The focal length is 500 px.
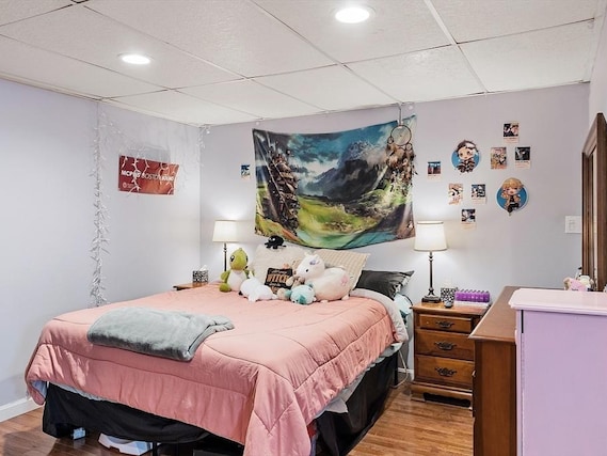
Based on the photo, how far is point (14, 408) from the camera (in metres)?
3.34

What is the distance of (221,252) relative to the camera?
4.92 metres

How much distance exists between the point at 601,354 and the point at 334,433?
62.3 inches

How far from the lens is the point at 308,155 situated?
14.5ft

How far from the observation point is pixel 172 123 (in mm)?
4688

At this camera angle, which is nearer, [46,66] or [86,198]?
[46,66]

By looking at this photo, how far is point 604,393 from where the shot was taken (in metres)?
1.48

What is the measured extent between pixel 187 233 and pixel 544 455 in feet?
12.7

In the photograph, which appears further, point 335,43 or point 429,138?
point 429,138

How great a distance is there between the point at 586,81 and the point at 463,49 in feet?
4.21

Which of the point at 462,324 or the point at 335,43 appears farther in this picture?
the point at 462,324

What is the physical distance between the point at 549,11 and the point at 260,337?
78.4 inches

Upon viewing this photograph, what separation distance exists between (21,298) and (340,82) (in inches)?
102

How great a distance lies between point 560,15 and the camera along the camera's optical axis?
2.27m

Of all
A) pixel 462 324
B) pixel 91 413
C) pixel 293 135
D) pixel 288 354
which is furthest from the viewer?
pixel 293 135

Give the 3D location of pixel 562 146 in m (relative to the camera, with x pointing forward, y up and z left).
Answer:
(3.56, 0.57, -1.83)

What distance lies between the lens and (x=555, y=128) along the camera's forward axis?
3.58 m

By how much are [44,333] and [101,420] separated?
609mm

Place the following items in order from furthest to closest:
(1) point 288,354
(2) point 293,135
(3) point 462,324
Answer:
(2) point 293,135
(3) point 462,324
(1) point 288,354

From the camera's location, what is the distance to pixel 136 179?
428cm

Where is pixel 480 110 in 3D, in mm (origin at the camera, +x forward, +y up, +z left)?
(3794, 884, -1333)

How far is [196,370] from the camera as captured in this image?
90.5 inches

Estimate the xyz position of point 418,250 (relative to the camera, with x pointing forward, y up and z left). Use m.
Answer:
(3.75, -0.17, -0.86)
